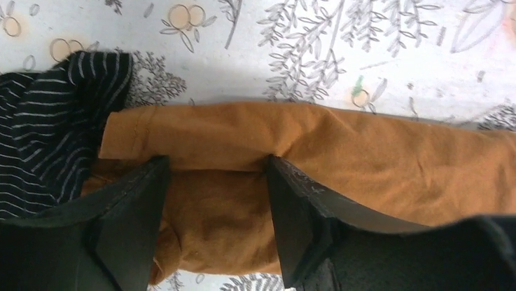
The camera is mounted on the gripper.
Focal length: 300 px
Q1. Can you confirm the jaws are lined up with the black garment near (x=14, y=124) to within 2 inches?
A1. no

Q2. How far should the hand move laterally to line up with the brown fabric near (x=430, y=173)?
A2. 3.8 inches right

